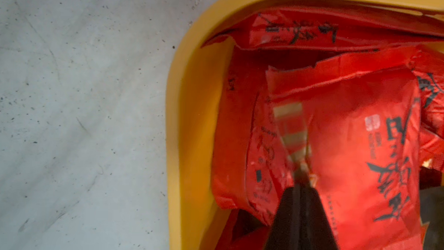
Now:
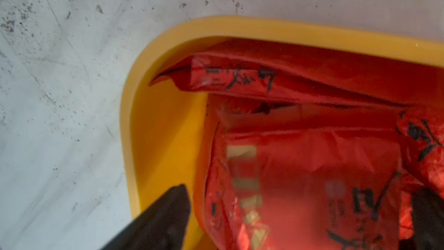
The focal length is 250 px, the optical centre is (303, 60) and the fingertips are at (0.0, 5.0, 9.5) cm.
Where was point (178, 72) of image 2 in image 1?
[236, 32]
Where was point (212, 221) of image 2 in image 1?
[258, 187]
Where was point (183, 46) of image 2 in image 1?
[244, 7]
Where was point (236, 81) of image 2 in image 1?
[298, 37]
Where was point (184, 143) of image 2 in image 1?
[211, 117]
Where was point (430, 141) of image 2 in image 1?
[434, 89]
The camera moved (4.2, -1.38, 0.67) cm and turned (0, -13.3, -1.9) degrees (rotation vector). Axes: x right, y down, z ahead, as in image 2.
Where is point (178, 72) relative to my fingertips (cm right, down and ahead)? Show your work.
Same point in image 1: (236, 32)
Lens distortion: small
With the camera's turn undone = (236, 32) rotated by (0, 13.3, 1.9) degrees = (296, 32)
Disparity in x = 296 - 178 = 118 px
Pixels from centre = 296 - 303 = -7 px
Depth = (focal length * move right - pixels from centre * move ahead) / disparity = (250 * 4.2 - (-7) * 0.67) / 118 = (1050 - (-4.69)) / 118 = 1054.69 / 118 = 8.9 cm
Right of the camera = (x - centre x) * depth / focal length = (178 - 303) * 8.9 / 250 = -4.5 cm
Down from the camera = (y - centre y) * depth / focal length = (72 - 60) * 8.9 / 250 = 0.4 cm
From the fingertips = (right, down, depth) - fingertips = (-4.5, 0.4, 8.9) - (0.0, 5.0, 9.5) = (-4.5, -4.6, -0.6) cm
Would the fingertips close on that exact spot? no
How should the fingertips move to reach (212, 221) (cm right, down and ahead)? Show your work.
Same point in image 1: (258, 187)
Lens distortion: small
With the camera's turn undone = (258, 187) rotated by (0, 13.3, 1.9) degrees = (312, 184)
Disparity in x = 312 - 212 = 100 px
Pixels from centre = 312 - 303 = 9 px
Depth = (focal length * move right - pixels from centre * move ahead) / disparity = (250 * 4.2 - 9 * 0.67) / 100 = (1050 - 6.03) / 100 = 1043.97 / 100 = 10.4 cm
Right of the camera ~ -3.8 cm
Down from the camera ~ 6.3 cm
From the fingertips = (right, down, depth) - fingertips = (-3.8, 6.3, 10.4) - (0.0, 5.0, 9.5) = (-3.8, 1.3, 0.9) cm
Would the fingertips close on that exact spot? maybe
